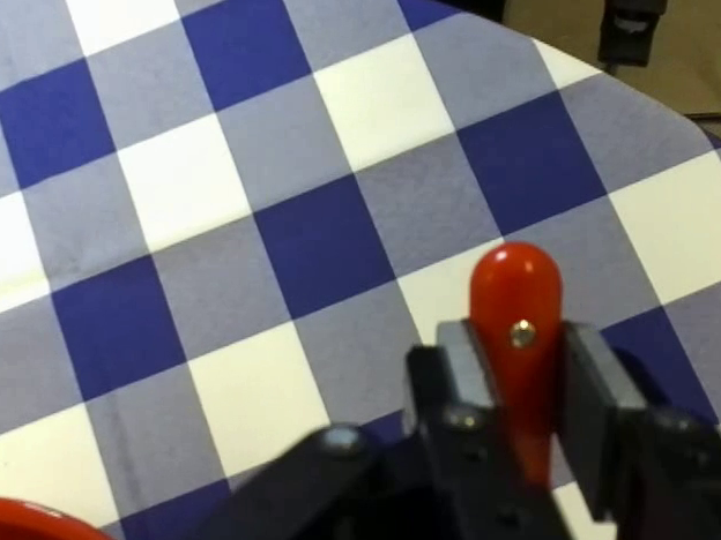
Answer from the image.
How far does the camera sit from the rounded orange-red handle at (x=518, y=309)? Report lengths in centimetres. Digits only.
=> 15.3
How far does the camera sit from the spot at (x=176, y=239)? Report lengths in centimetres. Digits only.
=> 31.7
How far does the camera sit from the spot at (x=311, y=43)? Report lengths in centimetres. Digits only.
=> 33.1
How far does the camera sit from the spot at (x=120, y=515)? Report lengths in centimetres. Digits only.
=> 29.3
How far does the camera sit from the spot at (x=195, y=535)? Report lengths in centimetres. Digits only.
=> 9.8
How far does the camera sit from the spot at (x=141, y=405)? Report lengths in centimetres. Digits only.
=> 30.3
